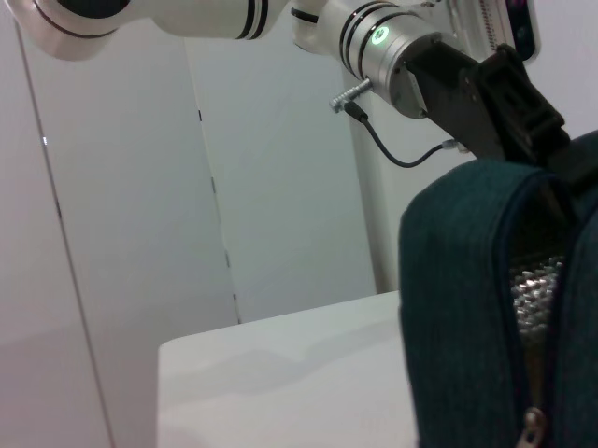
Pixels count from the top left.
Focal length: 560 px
Which one is deeper in the image, the surface at (x=357, y=206) or the surface at (x=573, y=66)?
=> Comparing how far the surface at (x=573, y=66) and the surface at (x=357, y=206) are from the camera, the farther is the surface at (x=357, y=206).
The surface at (x=181, y=275) to the surface at (x=573, y=66), how far? I need it in feet. Round it.
=> A string stretched from the surface at (x=181, y=275) to the surface at (x=573, y=66) would measure 3 feet.
How far away does the surface at (x=181, y=275) sit from the point where this was shot? I need it in feet. Round it.
=> The estimated depth of the surface at (x=181, y=275) from the camera is 5 feet.
